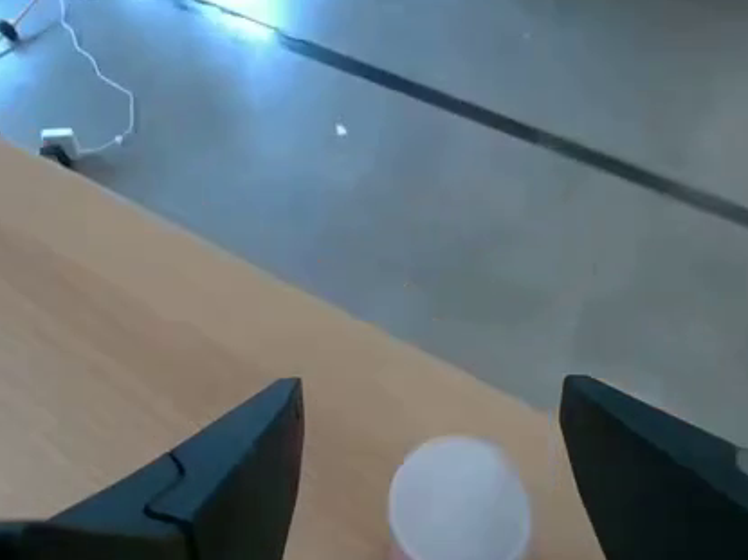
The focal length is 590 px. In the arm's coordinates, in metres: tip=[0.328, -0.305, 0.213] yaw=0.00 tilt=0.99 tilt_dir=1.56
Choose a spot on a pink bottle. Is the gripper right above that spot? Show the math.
Pink bottle: at (456, 514)
Where the gripper would land: (421, 514)
Gap right in the image: about 0.003 m
Gap up in the image: about -0.019 m
Image right, in the arm's axes = (cos(yaw), sin(yaw)) = (cos(0.00), sin(0.00)) = (1.000, 0.000)
Image up, in the arm's axes = (-sin(yaw), cos(yaw)) = (0.000, 1.000)
Move = gap right * image right + gap up * image up = 0.003 * (1.000, 0.000) + (-0.019) * (0.000, 1.000) = (0.003, -0.019) m
Target = tip + move = (0.328, -0.305) + (0.003, -0.019) = (0.331, -0.324) m
Distance to move = sqrt(0.003^2 + (-0.019)^2) = 0.019 m
Lined up (within 0.02 m)? 0.019 < 0.02, so yes
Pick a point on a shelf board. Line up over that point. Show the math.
Shelf board: at (13, 261)
Where the gripper would land: (421, 514)
Gap right in the image: about -0.143 m
Gap up in the image: about 0.084 m
Image right, in the arm's axes = (cos(yaw), sin(yaw)) = (cos(0.00), sin(0.00)) = (1.000, 0.000)
Image up, in the arm's axes = (-sin(yaw), cos(yaw)) = (0.000, 1.000)
Move = gap right * image right + gap up * image up = -0.143 * (1.000, 0.000) + 0.084 * (0.000, 1.000) = (-0.143, 0.084) m
Target = tip + move = (0.328, -0.305) + (-0.143, 0.084) = (0.185, -0.221) m
Distance to move = sqrt((-0.143)^2 + 0.084^2) = 0.166 m
Lined up before the move (within 0.02 m)? 0.166 >= 0.02, so no
